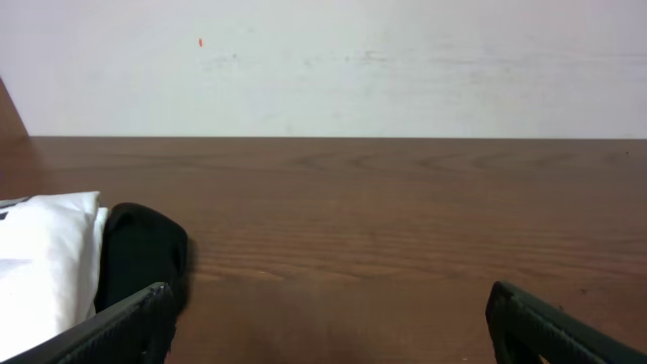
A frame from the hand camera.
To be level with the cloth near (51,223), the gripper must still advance 14.5cm.
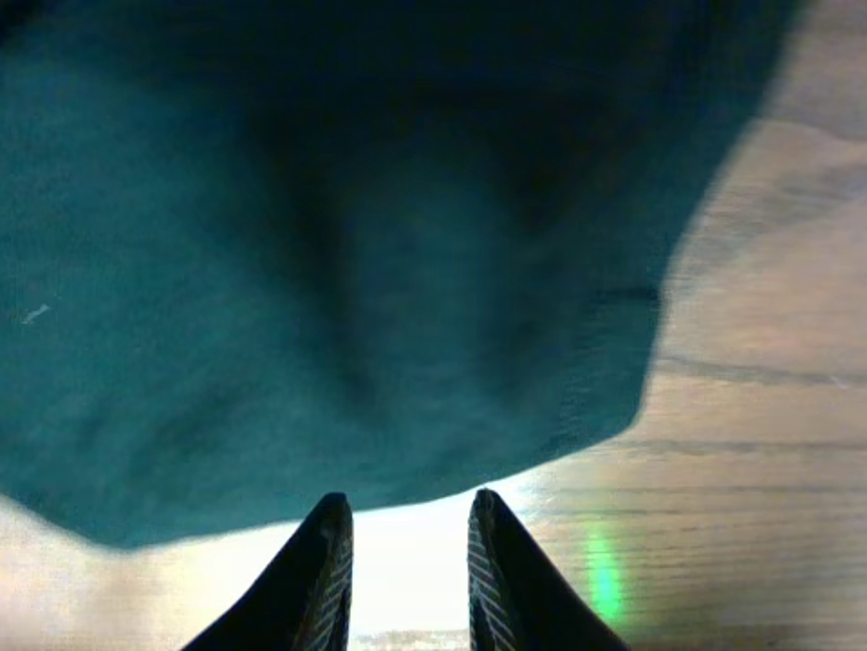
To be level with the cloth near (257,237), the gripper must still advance 2.7cm.
